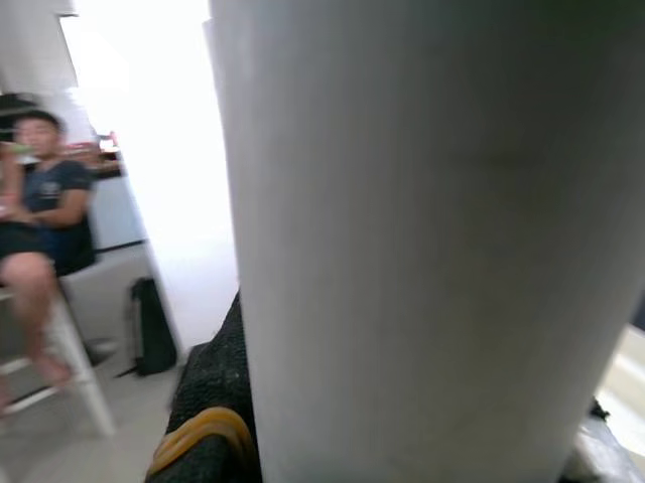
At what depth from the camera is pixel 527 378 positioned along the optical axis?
52 millimetres

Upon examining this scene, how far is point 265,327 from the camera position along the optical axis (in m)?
0.061

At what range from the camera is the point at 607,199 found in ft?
0.143

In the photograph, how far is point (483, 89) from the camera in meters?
0.039

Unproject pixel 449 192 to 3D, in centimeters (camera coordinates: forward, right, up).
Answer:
(4.3, 1.4, 0.5)

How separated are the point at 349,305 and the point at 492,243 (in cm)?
1.8

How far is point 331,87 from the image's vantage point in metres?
0.043

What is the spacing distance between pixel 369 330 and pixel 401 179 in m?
0.020

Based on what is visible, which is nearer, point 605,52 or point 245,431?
point 605,52

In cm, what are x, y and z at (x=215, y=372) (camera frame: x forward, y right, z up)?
(6.8, -1.8, -2.3)

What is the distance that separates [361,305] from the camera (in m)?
0.050

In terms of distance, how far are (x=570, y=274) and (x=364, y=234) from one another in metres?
0.024

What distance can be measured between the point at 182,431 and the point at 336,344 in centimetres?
3.0

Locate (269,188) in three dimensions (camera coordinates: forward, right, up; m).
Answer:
(0.052, -0.007, 0.006)

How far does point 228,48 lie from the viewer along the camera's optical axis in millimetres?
49

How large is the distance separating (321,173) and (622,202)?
0.109 ft

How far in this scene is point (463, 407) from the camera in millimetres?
54

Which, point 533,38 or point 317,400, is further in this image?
point 317,400

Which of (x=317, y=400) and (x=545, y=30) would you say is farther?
(x=317, y=400)

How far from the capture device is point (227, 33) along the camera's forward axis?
48 millimetres
